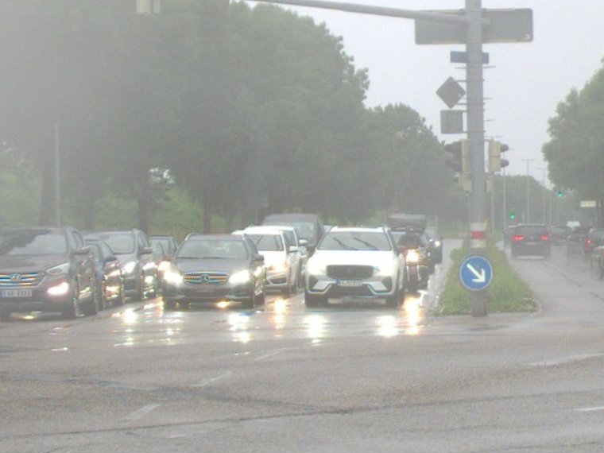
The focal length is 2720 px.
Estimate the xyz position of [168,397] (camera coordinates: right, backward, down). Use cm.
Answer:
(-97, -1983, 123)

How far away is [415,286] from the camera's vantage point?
55392mm

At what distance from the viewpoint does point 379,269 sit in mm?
55296

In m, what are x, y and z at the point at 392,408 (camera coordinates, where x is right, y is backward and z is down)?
(0.62, -18.51, 1.23)

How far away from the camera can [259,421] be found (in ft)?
58.5

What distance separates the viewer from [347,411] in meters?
18.4

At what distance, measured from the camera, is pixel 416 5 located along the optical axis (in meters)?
47.2

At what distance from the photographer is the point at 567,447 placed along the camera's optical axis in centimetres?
1618

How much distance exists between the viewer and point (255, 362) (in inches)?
906

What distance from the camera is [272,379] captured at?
69.5ft

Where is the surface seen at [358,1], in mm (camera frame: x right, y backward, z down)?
(969, -46707, -3838)

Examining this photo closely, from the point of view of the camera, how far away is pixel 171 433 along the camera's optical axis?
1737 centimetres
